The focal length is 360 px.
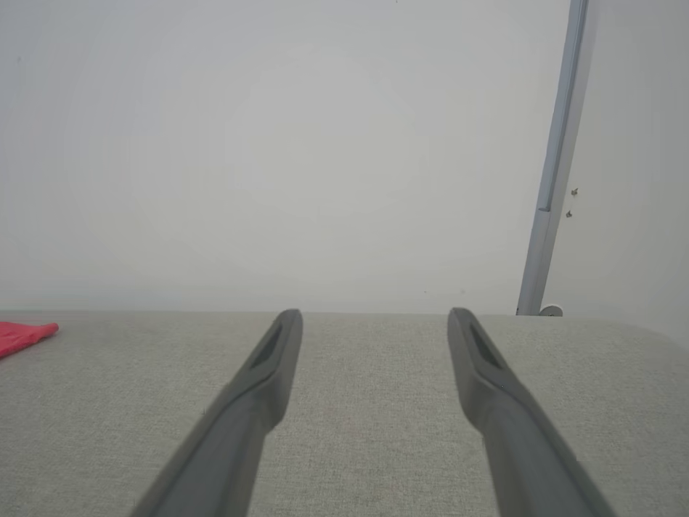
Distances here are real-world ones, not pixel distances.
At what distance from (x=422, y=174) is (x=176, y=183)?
390 millimetres

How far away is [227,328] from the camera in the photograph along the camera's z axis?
444mm

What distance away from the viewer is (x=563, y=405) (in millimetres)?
295

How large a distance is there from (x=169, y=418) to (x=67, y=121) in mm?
496

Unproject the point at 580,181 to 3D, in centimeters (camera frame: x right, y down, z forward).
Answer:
(38.6, -12.7, 55.7)

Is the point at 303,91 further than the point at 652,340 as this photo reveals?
Yes

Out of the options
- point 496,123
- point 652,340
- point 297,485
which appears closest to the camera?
point 297,485

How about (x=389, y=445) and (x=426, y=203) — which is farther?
(x=426, y=203)

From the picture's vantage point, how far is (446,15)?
47.0 cm

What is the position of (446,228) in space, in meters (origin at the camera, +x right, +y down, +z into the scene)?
(0.168, -0.050, 0.583)

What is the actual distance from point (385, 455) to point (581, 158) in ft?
1.780

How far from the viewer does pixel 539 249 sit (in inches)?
23.26

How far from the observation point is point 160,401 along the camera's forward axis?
1.083 feet

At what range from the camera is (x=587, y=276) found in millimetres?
614

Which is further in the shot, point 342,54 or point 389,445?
point 342,54

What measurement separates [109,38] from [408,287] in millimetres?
579

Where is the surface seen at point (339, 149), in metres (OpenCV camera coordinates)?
(-0.007, -0.167, 0.547)

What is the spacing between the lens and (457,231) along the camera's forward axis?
58.3 centimetres

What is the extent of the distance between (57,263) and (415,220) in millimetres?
625

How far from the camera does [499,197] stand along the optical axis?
0.558m

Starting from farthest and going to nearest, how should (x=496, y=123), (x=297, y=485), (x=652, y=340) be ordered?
(x=496, y=123) → (x=652, y=340) → (x=297, y=485)

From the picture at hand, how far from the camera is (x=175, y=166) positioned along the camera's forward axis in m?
0.569

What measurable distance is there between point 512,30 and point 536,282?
0.400 m
